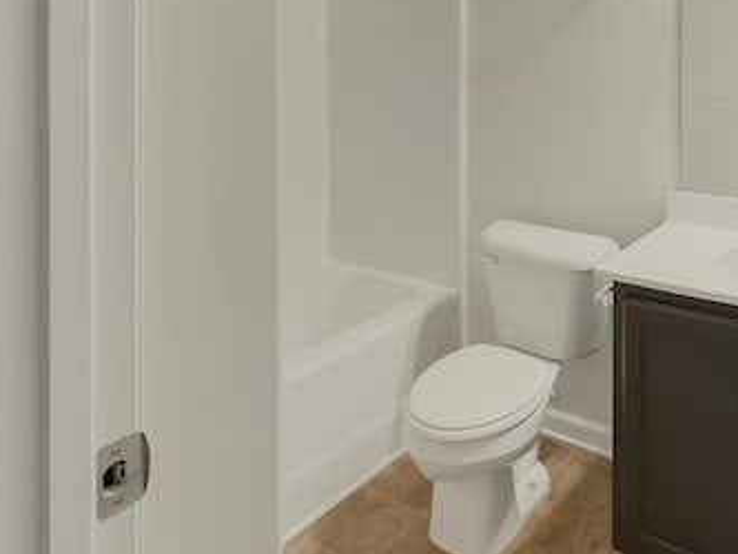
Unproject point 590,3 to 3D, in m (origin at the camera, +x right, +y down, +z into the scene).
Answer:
(0.71, -0.88, 1.89)

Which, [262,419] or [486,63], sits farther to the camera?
[486,63]

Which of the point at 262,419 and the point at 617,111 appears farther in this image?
the point at 617,111

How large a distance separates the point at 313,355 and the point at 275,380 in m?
1.44

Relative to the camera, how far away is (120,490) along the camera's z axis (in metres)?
0.57

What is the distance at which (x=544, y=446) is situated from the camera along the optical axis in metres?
2.32

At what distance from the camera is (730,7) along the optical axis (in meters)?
1.60

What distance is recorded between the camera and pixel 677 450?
4.88ft

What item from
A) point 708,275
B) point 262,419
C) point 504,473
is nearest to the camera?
point 262,419

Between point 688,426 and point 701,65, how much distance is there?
3.35 ft

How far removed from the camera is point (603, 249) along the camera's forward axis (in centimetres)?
190

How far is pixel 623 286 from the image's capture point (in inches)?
58.6

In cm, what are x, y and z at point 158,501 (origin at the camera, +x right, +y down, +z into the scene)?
(-17, 18, 62)

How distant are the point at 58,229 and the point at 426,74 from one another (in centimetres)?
209

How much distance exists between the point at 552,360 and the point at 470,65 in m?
1.09

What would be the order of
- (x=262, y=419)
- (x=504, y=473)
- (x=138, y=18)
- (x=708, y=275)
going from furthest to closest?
1. (x=504, y=473)
2. (x=708, y=275)
3. (x=262, y=419)
4. (x=138, y=18)

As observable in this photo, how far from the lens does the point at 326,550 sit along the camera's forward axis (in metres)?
1.99

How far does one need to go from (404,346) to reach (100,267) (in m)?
1.91

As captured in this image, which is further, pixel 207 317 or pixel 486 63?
pixel 486 63

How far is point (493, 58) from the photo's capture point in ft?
7.20

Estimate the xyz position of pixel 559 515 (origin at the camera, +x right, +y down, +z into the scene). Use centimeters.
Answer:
(58, 70, 197)

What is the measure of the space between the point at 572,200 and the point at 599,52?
50 centimetres

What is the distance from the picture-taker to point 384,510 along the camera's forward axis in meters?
2.13
